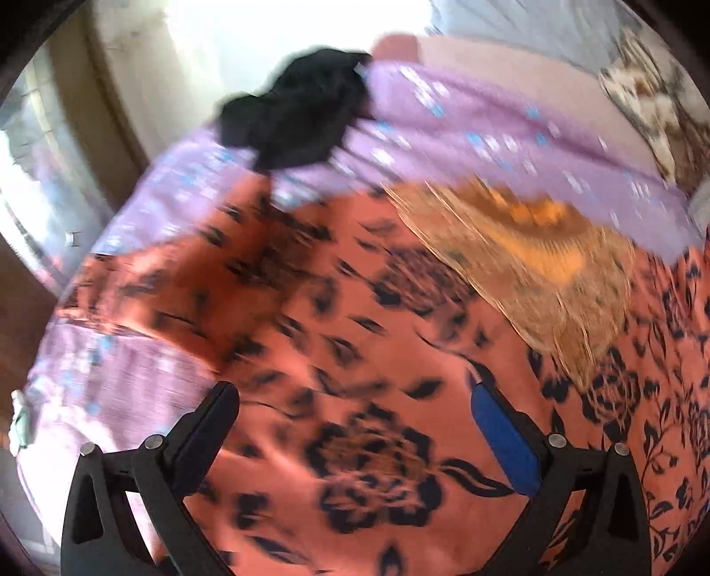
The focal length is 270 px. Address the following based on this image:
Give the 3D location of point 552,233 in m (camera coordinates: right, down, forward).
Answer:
(0.180, -0.065, 0.193)

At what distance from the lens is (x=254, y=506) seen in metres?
0.104

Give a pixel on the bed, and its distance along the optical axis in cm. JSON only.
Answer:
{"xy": [443, 129], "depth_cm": 36.6}

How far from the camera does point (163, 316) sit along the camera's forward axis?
132 millimetres

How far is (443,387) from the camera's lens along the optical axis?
132mm

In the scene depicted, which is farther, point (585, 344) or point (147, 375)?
point (147, 375)

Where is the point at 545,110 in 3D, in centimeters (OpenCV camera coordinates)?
(32.0, -32.6, 28.1)

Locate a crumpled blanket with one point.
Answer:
[653,111]

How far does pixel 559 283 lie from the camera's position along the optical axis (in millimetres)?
167

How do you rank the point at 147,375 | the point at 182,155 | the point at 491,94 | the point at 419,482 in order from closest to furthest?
the point at 419,482 < the point at 147,375 < the point at 491,94 < the point at 182,155

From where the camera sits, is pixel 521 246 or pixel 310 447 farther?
pixel 521 246

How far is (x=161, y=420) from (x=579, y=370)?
275 millimetres

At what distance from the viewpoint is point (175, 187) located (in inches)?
14.42

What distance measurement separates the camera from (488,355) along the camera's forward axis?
141mm

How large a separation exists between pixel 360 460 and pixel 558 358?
13.3 centimetres

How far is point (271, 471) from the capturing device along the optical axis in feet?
0.378

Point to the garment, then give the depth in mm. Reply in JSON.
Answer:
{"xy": [337, 354], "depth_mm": 150}

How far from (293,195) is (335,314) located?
0.584ft

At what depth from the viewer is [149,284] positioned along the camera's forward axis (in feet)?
0.432

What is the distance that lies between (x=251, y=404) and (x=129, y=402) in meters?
0.117
